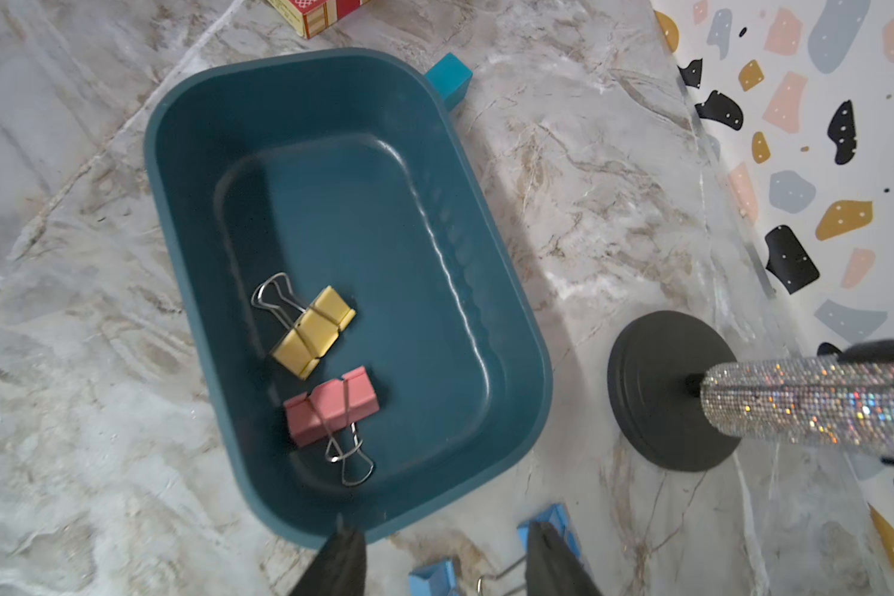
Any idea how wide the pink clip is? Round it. about 0.03m
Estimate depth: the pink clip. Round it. about 0.24m
